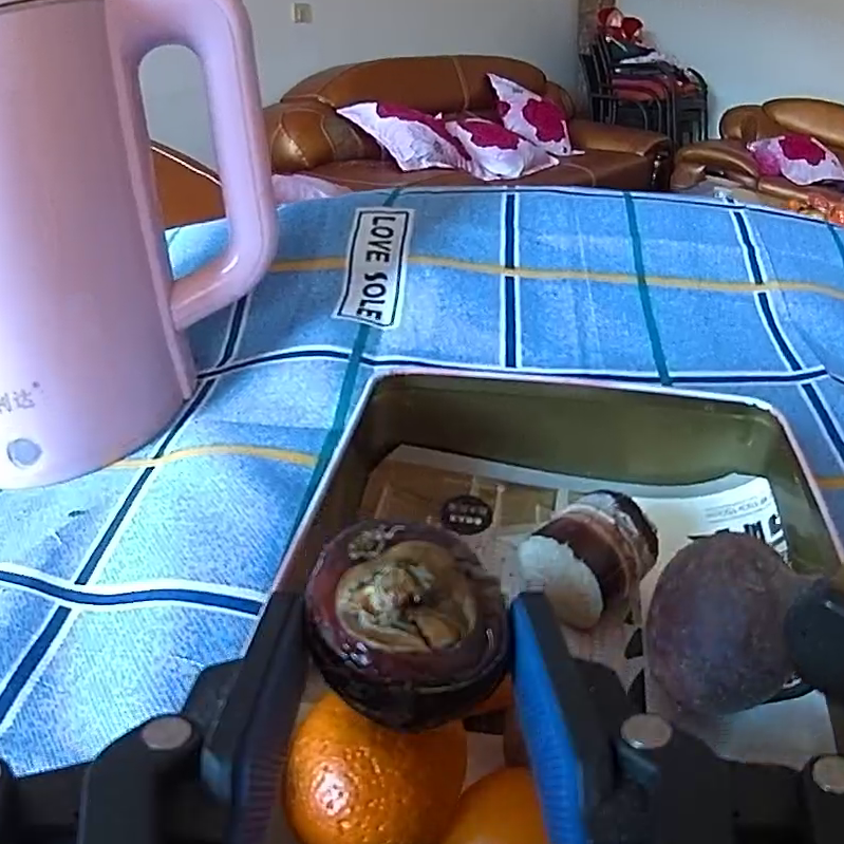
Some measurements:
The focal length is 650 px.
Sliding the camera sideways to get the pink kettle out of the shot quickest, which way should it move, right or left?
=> Right.
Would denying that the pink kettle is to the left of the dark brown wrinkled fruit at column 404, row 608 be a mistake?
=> Yes.
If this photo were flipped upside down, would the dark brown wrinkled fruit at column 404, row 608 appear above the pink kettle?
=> Yes.
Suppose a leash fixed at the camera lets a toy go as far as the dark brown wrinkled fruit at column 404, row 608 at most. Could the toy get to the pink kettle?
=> No.
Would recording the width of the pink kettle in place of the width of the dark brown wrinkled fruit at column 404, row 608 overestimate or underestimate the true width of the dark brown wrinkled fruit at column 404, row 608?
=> Overestimate.
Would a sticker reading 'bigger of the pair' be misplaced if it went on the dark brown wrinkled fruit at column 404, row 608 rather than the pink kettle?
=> Yes.
